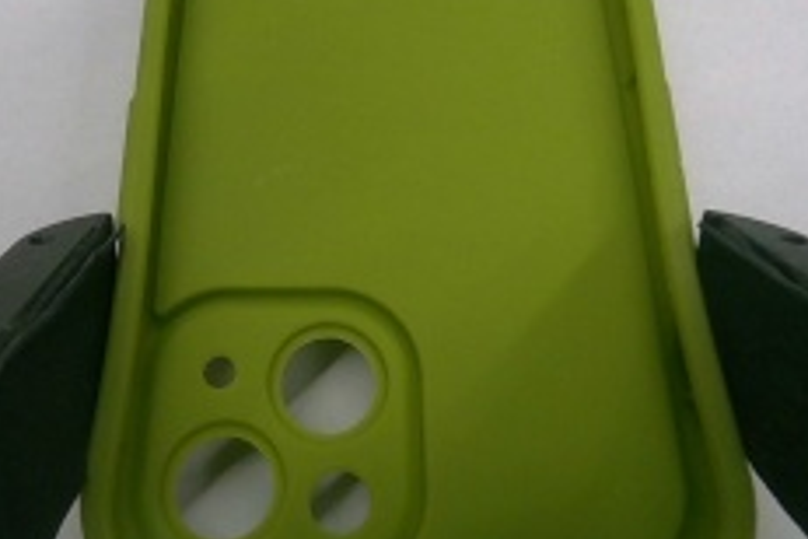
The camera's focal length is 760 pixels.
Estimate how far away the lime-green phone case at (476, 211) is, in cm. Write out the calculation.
True size ≈ 6.8 cm
Edge pixels: (124, 211), (687, 211)
Size in the image = 687 − 124 = 563 px
Depth = focal length × true size ÷ size in the image = 760 × 6.8 ÷ 563 = 9.2 cm
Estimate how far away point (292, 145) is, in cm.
10.0
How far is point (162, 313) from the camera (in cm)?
9.1
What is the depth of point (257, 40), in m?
0.11
